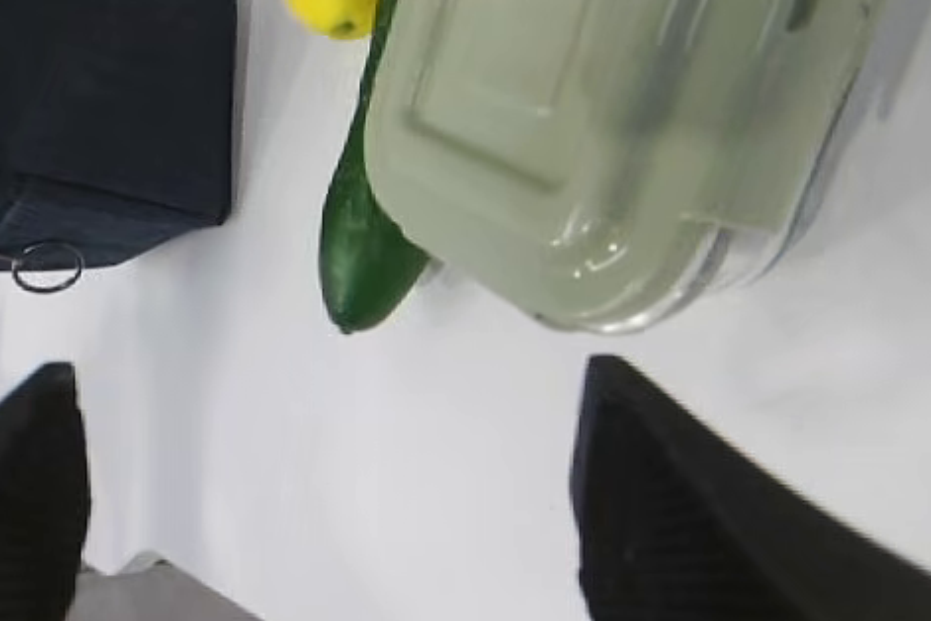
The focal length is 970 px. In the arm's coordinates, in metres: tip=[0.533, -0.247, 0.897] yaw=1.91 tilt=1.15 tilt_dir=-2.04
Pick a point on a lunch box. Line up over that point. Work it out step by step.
Lunch box: at (647, 40)
Where the gripper would land: (856, 453)
Gap right in the picture ≈ 0.010 m, after correcting for the viewing angle (in raw pixels, the point is left of the landing spot)
Gap up in the picture ≈ 0.067 m
Picture right, in the arm's axes = (cos(yaw), sin(yaw)) = (cos(1.91), sin(1.91)) = (-0.333, 0.943)
Picture up, in the arm's axes = (-sin(yaw), cos(yaw)) = (-0.943, -0.333)
Move = gap right × picture right + gap up × picture up = 0.010 × (-0.333, 0.943) + 0.067 × (-0.943, -0.333) = (-0.067, -0.013) m
Target = tip + move = (0.533, -0.247) + (-0.067, -0.013) = (0.466, -0.260) m
Distance to move = √((-0.067)² + (-0.013)²) = 0.068 m
Lined up before moving (within 0.02 m)? 0.068 ≥ 0.02, so no
